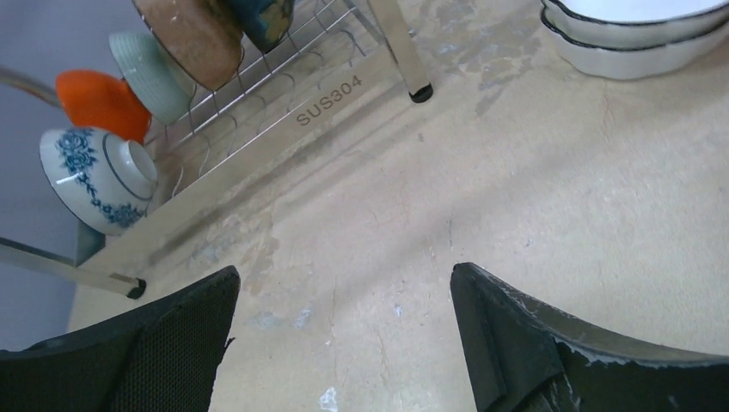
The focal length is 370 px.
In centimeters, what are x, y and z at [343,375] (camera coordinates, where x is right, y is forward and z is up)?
(-2.0, 27.9, -12.6)

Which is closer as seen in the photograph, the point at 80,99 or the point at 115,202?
the point at 115,202

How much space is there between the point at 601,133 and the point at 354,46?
28.8 centimetres

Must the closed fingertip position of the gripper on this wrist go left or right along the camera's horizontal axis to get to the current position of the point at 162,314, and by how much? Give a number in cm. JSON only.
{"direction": "left", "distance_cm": 4.4}

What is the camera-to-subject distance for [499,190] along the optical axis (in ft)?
0.949

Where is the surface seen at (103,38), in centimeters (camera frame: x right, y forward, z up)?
(-39.7, 54.5, 25.6)

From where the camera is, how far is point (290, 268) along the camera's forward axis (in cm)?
34.2

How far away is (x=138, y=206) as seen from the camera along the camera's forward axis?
0.372m

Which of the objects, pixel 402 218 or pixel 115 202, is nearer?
pixel 402 218

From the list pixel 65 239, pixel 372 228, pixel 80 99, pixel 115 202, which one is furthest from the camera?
pixel 65 239

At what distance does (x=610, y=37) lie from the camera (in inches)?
9.62

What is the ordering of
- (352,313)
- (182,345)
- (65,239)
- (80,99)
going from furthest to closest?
(65,239) → (80,99) → (352,313) → (182,345)

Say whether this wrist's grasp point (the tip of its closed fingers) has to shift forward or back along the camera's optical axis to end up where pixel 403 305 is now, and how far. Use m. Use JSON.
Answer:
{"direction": "forward", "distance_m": 0.134}

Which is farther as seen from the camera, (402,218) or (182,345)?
(402,218)

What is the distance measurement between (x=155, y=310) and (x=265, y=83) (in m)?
0.441

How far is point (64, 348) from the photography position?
70mm

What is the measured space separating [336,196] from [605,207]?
0.721 feet

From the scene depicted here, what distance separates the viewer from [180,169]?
1.574 feet

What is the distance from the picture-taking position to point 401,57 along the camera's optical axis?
319mm

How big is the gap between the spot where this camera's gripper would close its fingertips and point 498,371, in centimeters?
6.7

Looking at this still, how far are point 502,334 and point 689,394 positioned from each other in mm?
52

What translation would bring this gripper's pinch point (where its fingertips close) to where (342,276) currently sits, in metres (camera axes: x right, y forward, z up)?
(-0.016, 0.167, -0.032)

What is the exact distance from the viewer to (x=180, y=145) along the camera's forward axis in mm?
503

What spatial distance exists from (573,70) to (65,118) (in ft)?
2.450

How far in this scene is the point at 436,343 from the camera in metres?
0.261

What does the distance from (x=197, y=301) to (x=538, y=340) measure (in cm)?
9.2

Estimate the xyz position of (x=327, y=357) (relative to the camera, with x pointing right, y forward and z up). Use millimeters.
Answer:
(-33, 290, -116)
